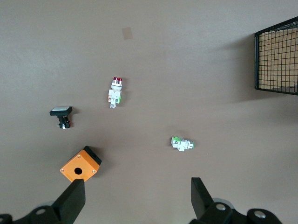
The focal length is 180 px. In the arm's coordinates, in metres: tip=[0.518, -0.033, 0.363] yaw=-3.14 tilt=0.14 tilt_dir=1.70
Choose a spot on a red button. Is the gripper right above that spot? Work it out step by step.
Red button: pixel (115, 91)
Where the gripper would land: (144, 105)
Offset right in the image ≈ -0.078 m
Offset up in the image ≈ 0.046 m
Image right, in the arm's axes = (cos(yaw), sin(yaw)) = (cos(-3.14), sin(-3.14)) = (-1.000, -0.002)
Image up, in the arm's axes = (-sin(yaw), cos(yaw)) = (0.002, -1.000)
Move = offset right × image right + offset up × image up = -0.078 × (-1.000, -0.002) + 0.046 × (0.002, -1.000) = (0.078, -0.046) m
Target = tip + move = (0.518, -0.033) + (0.078, -0.046) = (0.596, -0.079) m
Distance to move = √(0.078² + (-0.046)²) = 0.091 m
Lined up (within 0.02 m)? 0.091 ≥ 0.02, so no
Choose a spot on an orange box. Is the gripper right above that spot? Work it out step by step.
Orange box: pixel (80, 164)
Where the gripper would land: (144, 105)
Offset right in the image ≈ -0.175 m
Offset up in the image ≈ -0.143 m
Image right, in the arm's axes = (cos(yaw), sin(yaw)) = (cos(-3.14), sin(-3.14)) = (-1.000, -0.002)
Image up, in the arm's axes = (-sin(yaw), cos(yaw)) = (0.002, -1.000)
Move = offset right × image right + offset up × image up = -0.175 × (-1.000, -0.002) + (-0.143) × (0.002, -1.000) = (0.175, 0.143) m
Target = tip + move = (0.518, -0.033) + (0.175, 0.143) = (0.693, 0.110) m
Distance to move = √(0.175² + 0.143²) = 0.226 m
Lined up (within 0.02 m)? 0.226 ≥ 0.02, so no
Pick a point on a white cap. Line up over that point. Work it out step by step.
White cap: pixel (61, 115)
Where the gripper would land: (144, 105)
Offset right in the image ≈ -0.226 m
Offset up in the image ≈ -0.015 m
Image right, in the arm's axes = (cos(yaw), sin(yaw)) = (cos(-3.14), sin(-3.14)) = (-1.000, -0.002)
Image up, in the arm's axes = (-sin(yaw), cos(yaw)) = (0.002, -1.000)
Move = offset right × image right + offset up × image up = -0.226 × (-1.000, -0.002) + (-0.015) × (0.002, -1.000) = (0.226, 0.015) m
Target = tip + move = (0.518, -0.033) + (0.226, 0.015) = (0.744, -0.018) m
Distance to move = √(0.226² + 0.015²) = 0.226 m
Lined up before moving (within 0.02 m)? 0.226 ≥ 0.02, so no
